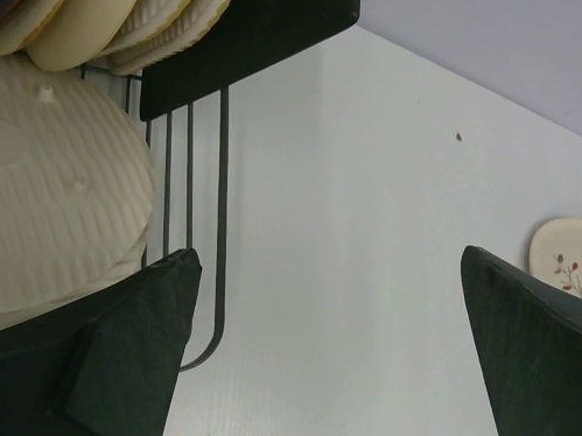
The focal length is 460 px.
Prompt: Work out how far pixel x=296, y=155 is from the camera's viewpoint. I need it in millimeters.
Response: 422 mm

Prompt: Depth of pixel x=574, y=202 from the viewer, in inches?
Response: 25.1 in

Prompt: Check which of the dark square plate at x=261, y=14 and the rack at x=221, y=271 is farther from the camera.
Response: The rack

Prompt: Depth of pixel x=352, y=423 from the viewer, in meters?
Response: 0.375 m

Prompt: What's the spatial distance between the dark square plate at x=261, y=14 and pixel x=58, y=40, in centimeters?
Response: 11.2 cm

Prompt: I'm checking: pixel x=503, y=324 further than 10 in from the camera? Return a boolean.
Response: False

